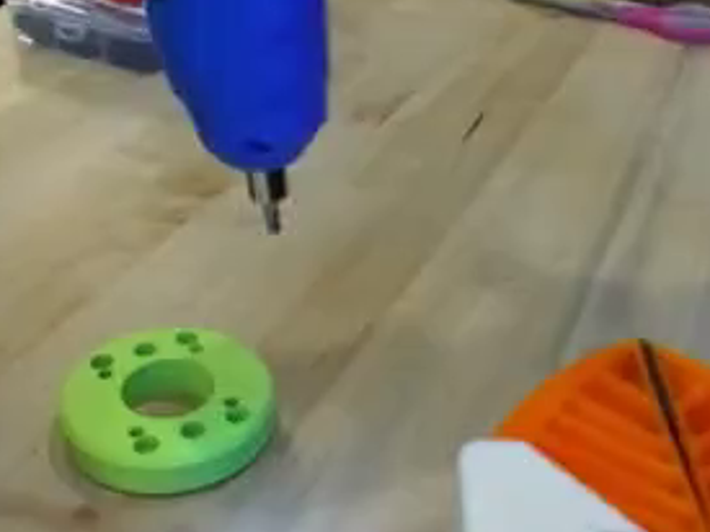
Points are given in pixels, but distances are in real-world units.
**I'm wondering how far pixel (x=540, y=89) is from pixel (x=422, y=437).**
Around 40.7cm.

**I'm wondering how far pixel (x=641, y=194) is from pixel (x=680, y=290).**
Around 10.7cm.

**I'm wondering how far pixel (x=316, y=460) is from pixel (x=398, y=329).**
Around 10.1cm.

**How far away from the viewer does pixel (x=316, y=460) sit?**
I'd say 39.2cm.

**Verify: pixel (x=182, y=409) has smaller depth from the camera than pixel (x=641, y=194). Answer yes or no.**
yes

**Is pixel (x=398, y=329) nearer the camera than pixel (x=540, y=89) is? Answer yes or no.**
yes

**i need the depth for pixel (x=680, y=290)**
Roughly 50.9cm from the viewpoint.

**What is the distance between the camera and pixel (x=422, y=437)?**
Its depth is about 40.6cm.

